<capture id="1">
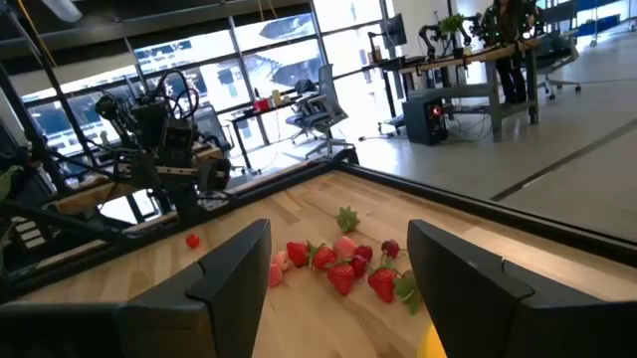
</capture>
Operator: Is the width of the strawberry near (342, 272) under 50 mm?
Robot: Yes
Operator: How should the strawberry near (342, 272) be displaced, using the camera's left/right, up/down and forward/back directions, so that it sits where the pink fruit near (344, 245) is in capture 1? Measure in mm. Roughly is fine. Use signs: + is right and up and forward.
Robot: [+7, +18, +61]
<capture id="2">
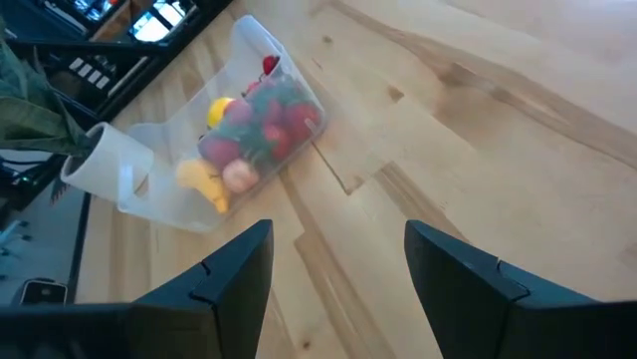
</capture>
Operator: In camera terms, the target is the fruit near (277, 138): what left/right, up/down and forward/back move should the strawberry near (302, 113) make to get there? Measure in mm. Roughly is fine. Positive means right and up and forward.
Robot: [-22, -21, +0]
